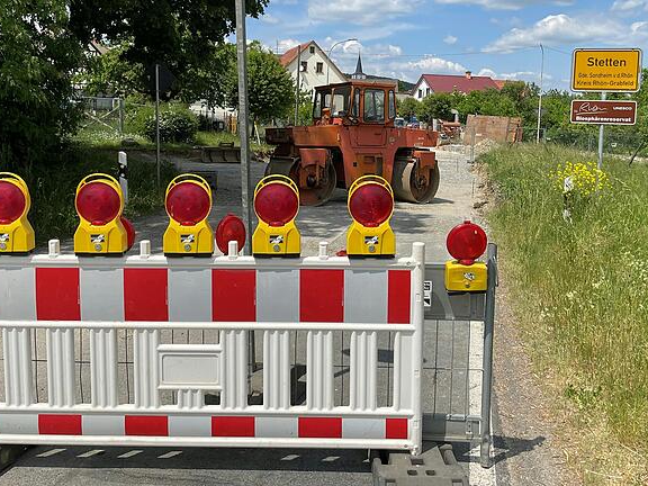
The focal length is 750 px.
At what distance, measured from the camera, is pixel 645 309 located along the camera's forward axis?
581cm

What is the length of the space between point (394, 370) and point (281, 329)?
1.91 feet

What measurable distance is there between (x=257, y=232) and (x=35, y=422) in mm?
1463

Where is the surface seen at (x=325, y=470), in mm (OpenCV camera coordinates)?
(9, 1204, 3953)

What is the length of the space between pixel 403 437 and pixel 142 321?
140cm

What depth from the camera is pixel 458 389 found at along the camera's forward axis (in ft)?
16.9

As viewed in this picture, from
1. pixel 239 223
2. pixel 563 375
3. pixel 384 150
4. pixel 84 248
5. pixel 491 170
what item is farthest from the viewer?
pixel 491 170

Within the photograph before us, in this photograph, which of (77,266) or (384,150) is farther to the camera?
(384,150)

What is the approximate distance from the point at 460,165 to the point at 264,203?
2876cm

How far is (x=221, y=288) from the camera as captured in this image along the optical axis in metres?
3.58

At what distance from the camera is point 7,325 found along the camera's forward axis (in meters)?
3.60

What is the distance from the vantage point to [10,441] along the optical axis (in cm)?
372

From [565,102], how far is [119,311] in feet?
270

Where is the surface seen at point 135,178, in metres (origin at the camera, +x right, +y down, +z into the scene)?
(-4.07, -1.40, 16.17)

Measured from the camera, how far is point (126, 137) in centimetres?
3415

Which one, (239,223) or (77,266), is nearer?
(77,266)

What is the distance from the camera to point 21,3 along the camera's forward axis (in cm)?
935

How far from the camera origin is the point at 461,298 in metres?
3.77

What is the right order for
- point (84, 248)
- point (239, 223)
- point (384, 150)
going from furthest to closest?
point (384, 150), point (239, 223), point (84, 248)

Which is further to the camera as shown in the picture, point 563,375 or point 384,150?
point 384,150

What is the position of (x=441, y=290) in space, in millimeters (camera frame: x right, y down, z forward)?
(594, 242, 3779)

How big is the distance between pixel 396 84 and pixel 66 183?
8.29 metres

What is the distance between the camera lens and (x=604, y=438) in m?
4.15
